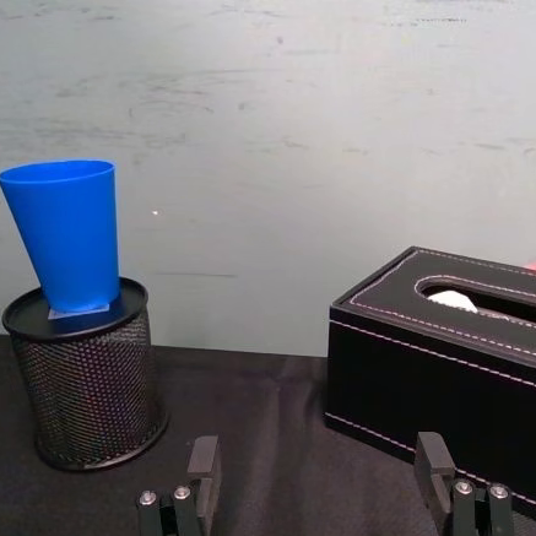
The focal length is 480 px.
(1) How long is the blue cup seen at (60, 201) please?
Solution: 3.6 inches
